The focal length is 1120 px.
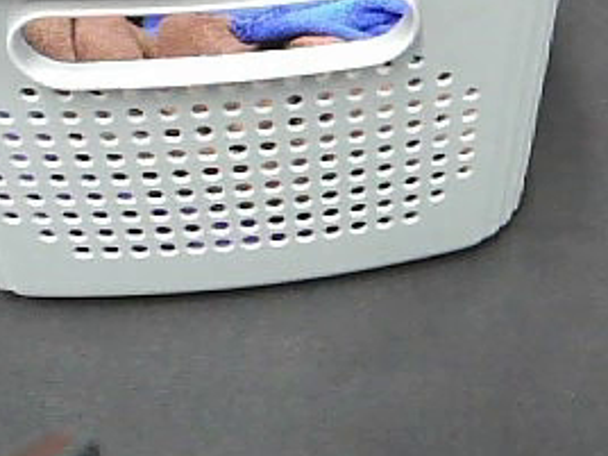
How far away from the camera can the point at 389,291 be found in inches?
17.80

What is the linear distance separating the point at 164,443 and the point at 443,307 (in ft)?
0.39

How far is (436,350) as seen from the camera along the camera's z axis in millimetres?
432

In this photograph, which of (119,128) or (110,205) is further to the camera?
(110,205)

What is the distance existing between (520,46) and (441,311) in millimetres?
119

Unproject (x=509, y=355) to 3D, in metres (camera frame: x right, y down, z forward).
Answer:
(0.080, 0.049, 0.429)

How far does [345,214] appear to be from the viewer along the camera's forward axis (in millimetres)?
419

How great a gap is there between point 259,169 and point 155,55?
0.292 ft

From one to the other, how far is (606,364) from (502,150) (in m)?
0.09

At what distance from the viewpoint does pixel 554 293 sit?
44.6cm

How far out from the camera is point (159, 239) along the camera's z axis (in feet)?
1.38

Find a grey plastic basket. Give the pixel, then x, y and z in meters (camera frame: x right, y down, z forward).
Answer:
(271, 173), at (-0.011, -0.019, 0.394)

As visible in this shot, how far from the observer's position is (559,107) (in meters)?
0.52

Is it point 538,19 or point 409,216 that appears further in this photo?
point 409,216

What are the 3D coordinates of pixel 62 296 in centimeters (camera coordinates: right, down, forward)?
(-9.3, 2.6, 44.9)

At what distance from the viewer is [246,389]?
42.6 cm

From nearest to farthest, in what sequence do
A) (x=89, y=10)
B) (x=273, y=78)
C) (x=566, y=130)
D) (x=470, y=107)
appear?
(x=89, y=10) < (x=273, y=78) < (x=470, y=107) < (x=566, y=130)

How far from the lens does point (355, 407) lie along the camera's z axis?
418 millimetres
